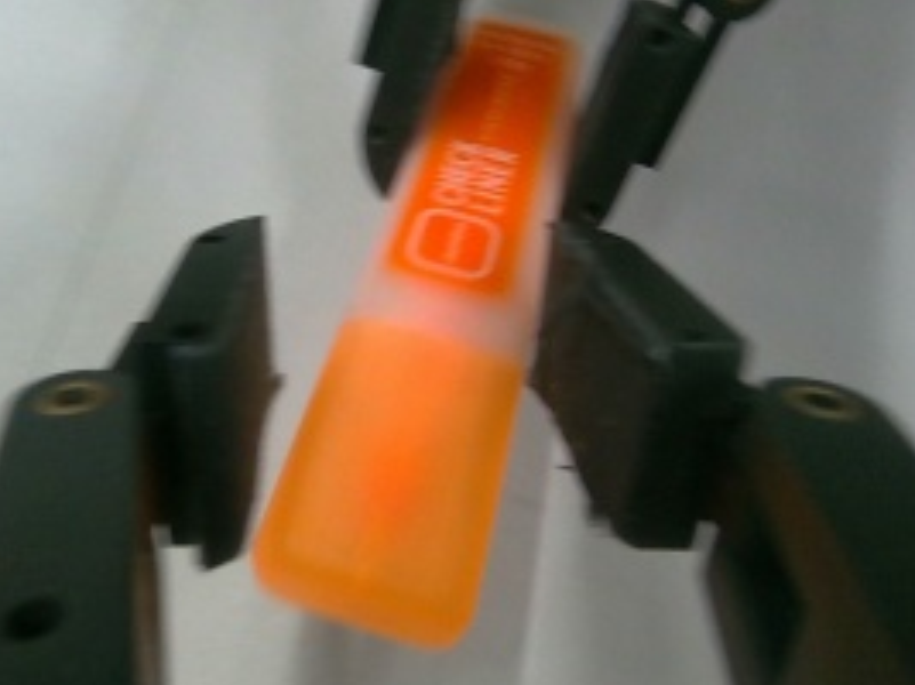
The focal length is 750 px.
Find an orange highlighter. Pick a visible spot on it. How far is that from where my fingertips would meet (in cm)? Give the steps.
Where the fingertips would meet: at (389, 320), depth ≈ 10.8 cm
Orange highlighter: at (375, 532), depth ≈ 9.1 cm
Forward = object depth − fingertip depth = 9.1 − 10.8 = -1.7 cm
Right of the fingertips ≈ -0.2 cm
Down from the fingertips ≈ 2.7 cm
Distance = √(forward² + right² + down²) = √((-1.7)² + (-0.2)² + 2.7²) = 3.2 cm
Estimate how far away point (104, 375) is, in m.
0.081
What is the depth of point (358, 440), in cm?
9.6
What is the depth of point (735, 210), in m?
0.161
